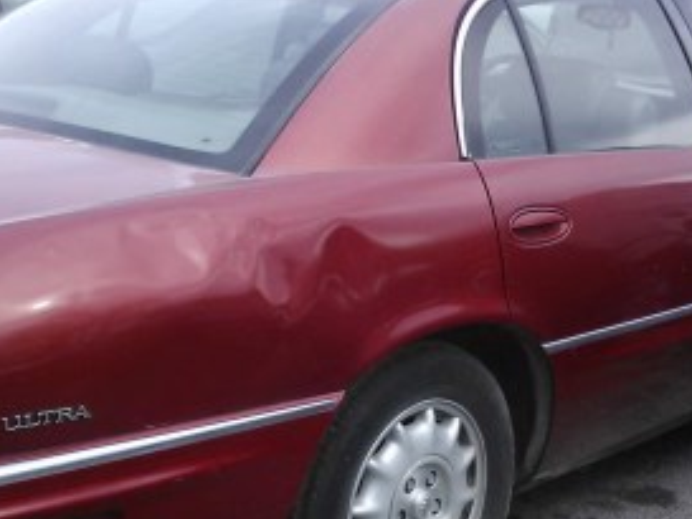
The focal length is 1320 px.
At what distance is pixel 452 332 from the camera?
2.90 meters

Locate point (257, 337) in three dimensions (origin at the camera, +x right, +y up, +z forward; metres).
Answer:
(-0.16, -0.14, 2.41)

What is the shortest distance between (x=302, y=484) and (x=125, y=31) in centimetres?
130

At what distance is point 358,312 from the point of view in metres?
2.60

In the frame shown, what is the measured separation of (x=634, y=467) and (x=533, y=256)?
1369 millimetres

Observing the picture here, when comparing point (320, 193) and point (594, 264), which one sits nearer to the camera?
point (320, 193)

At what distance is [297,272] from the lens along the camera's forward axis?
2.49m

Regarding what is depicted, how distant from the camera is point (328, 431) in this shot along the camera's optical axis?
103 inches

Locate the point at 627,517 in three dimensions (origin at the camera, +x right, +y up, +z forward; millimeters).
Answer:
(795, -732, 3722)

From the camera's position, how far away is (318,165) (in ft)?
8.69

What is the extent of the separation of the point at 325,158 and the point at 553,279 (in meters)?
0.70

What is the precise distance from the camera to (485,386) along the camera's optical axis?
9.73 ft

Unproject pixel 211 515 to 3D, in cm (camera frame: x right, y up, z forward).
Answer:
(-25, -48, 243)

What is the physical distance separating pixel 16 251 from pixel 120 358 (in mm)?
248

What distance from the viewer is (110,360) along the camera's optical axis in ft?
7.27

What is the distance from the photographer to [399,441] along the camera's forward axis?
279cm

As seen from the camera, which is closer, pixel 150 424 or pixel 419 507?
pixel 150 424

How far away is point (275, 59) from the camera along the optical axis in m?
2.91

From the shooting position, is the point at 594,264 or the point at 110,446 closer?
the point at 110,446

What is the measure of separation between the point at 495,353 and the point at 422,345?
0.34 metres

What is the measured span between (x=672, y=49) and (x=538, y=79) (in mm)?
676
